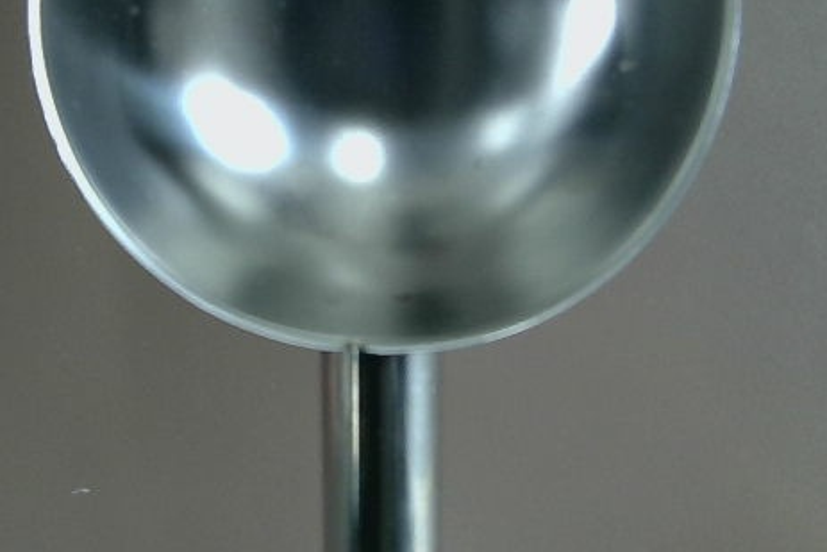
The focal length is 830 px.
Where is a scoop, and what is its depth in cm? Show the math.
Position in the image: (384, 20)
Endpoints: (75, 181), (688, 181)
Size in the image = 688 - 75 = 613 px
Real size ~ 9.9 cm
Distance = focal length * real size / size in the image = 830 * 9.9 / 613 = 13.4 cm
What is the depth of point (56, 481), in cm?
27.9
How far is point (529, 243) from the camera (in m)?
0.134
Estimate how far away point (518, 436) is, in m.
0.273
